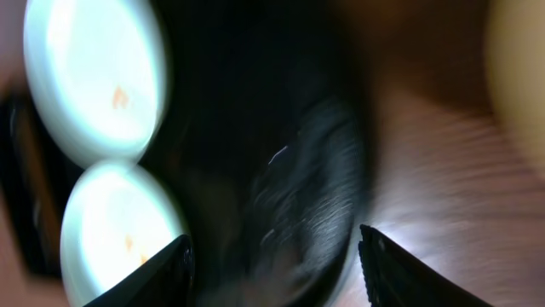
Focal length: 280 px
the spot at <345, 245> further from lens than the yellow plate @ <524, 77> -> Yes.
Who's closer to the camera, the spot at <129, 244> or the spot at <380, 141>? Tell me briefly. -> It's the spot at <380, 141>.
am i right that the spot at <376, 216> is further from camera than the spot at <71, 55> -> No.
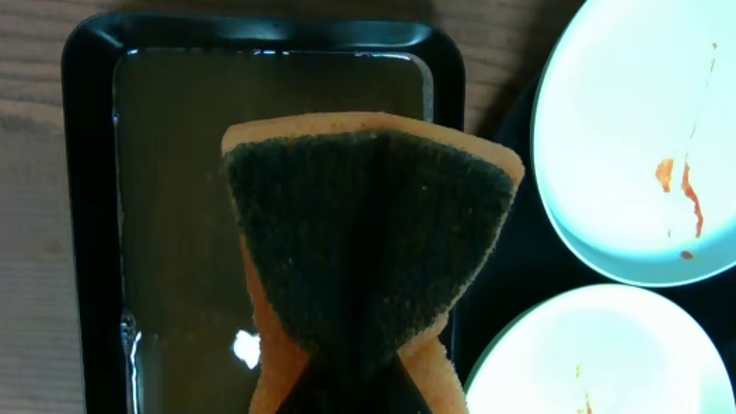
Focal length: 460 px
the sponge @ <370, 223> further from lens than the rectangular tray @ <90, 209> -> No.
